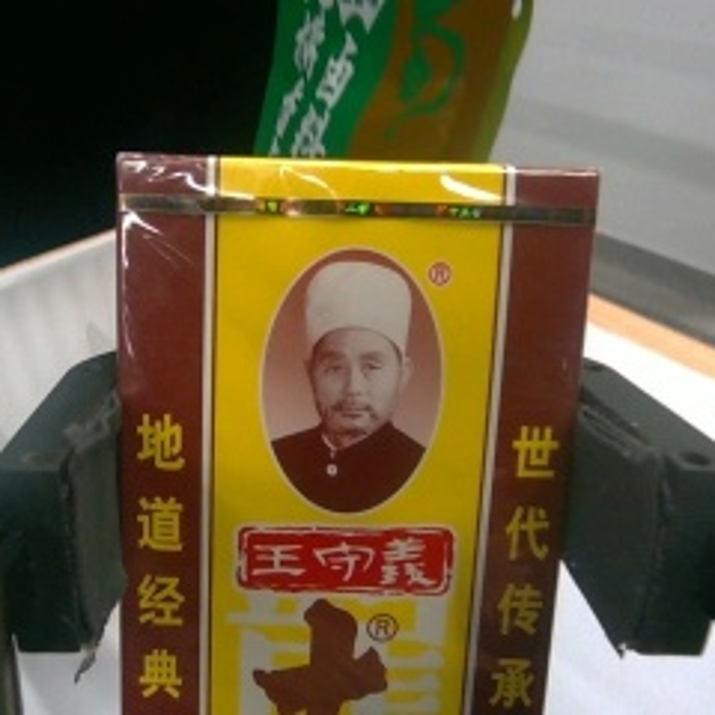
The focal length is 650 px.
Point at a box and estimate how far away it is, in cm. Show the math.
Position in the image: (353, 293)
Edge pixels: (123, 433), (570, 433)
Apparent size = 570 - 123 = 447 px
Physical size ≈ 5.6 cm
Depth = focal length · physical size / apparent size = 650 · 5.6 / 447 = 8.1 cm
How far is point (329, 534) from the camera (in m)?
0.082
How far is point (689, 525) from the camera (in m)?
0.067
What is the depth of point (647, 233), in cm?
157.6
